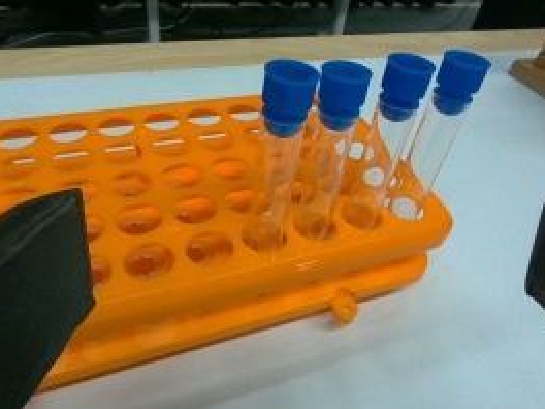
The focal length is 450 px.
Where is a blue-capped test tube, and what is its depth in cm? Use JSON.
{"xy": [407, 75], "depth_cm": 14.6}
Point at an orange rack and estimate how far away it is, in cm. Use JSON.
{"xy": [190, 290], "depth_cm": 15.9}
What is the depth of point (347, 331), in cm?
20.5
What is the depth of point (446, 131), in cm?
17.2
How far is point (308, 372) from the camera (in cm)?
18.8
